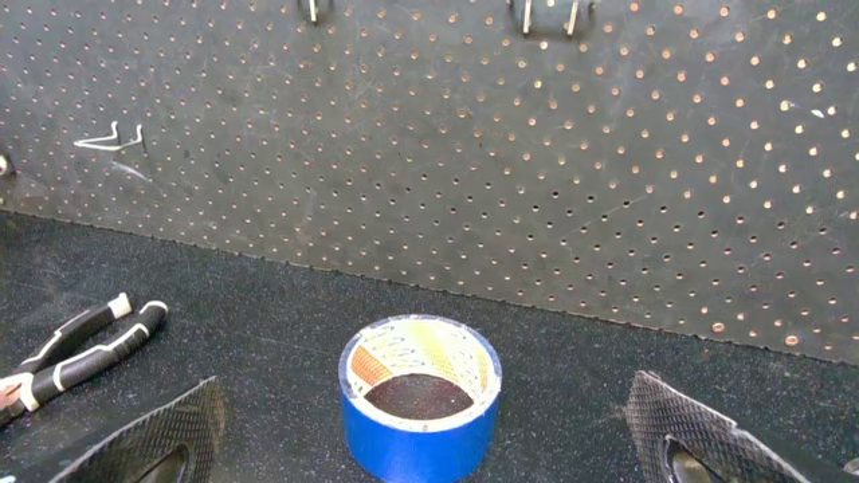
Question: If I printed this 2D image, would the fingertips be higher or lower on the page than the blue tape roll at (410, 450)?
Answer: higher

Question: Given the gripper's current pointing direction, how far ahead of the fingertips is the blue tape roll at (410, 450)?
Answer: approx. 7.2 centimeters

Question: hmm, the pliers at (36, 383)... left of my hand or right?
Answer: left

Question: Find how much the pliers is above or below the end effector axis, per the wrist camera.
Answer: down: 13.1 centimeters

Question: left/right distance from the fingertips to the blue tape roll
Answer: left: 1.0 centimeters

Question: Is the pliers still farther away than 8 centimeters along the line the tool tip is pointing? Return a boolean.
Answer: true

